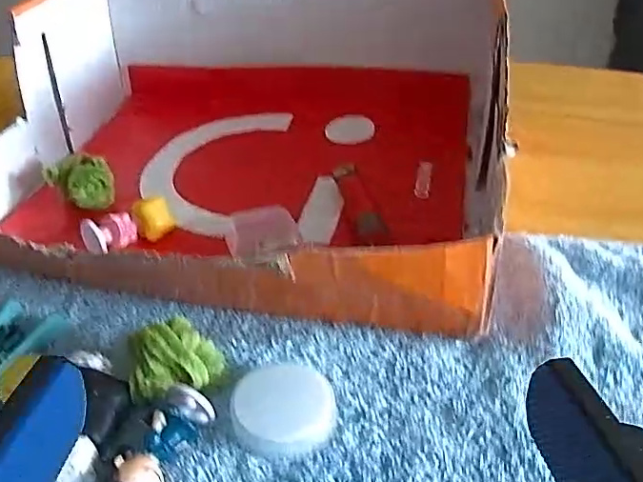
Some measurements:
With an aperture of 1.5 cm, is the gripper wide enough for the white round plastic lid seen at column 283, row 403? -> no
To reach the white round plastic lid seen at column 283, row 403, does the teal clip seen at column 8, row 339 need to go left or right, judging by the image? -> right
